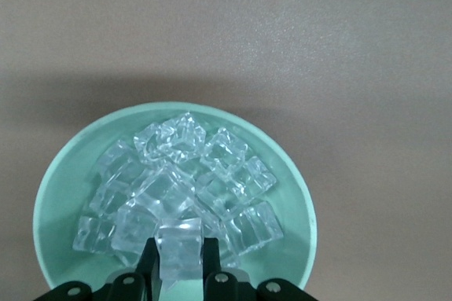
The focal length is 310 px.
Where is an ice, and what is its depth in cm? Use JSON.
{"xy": [178, 237], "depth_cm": 14.7}
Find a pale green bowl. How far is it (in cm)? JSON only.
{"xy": [70, 178], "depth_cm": 15.3}
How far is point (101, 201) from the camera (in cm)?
16.7
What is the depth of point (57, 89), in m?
0.181
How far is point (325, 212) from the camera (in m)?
0.193
